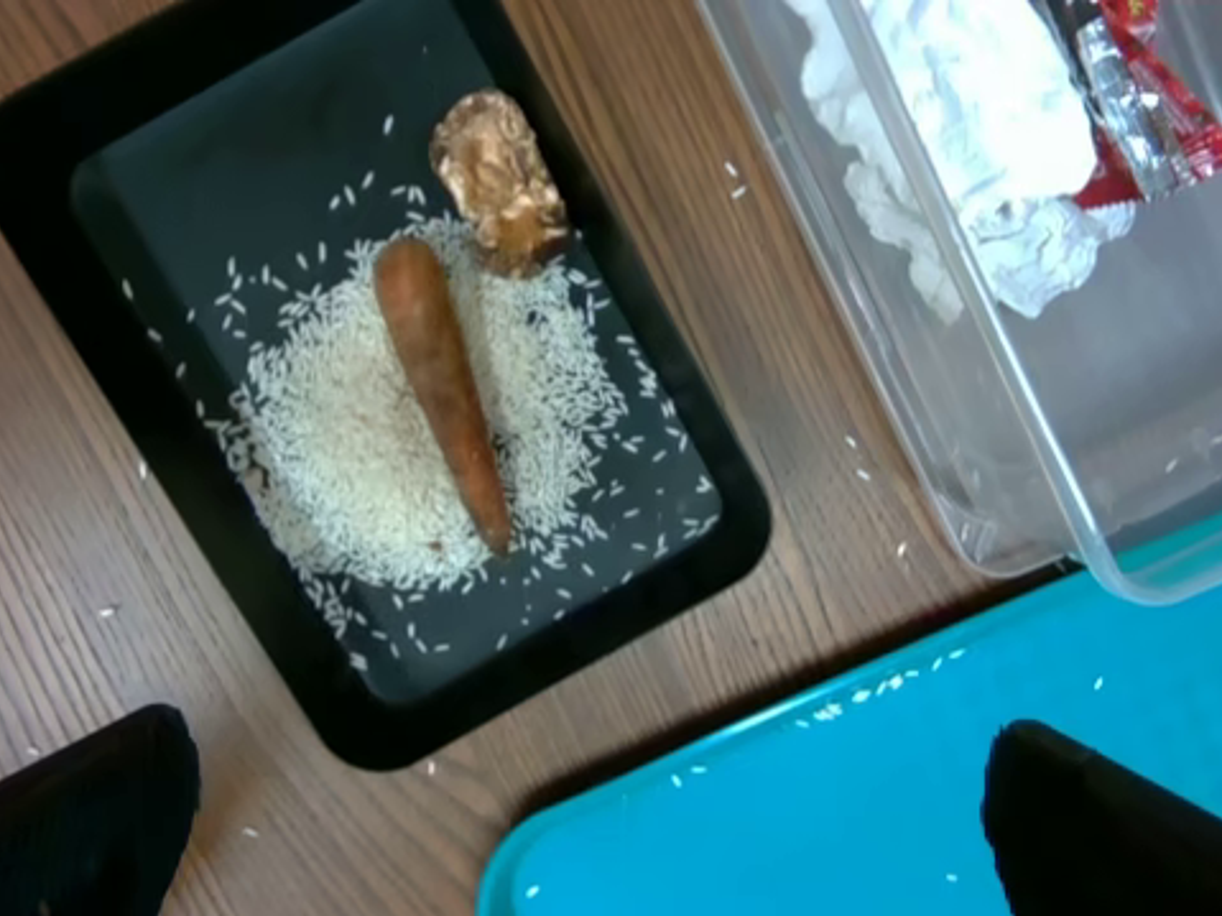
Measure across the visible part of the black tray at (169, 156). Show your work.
Physical span: about 20.0 cm
Edges: (150, 463), (607, 209)
Apparent span = sqrt((607 - 150)^2 + (463 - 209)^2) = 523 px
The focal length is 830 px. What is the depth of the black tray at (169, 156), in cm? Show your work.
Distance from the camera = focal length * physical span / apparent span = 830 * 20.0 / 523 = 31.7 cm
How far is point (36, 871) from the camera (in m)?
0.070
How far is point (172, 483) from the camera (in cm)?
31.4
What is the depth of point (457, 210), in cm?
32.0
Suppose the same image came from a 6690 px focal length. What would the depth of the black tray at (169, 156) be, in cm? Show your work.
Distance from the camera = focal length * physical span / apparent span = 6690 * 20.0 / 523 = 255.8 cm
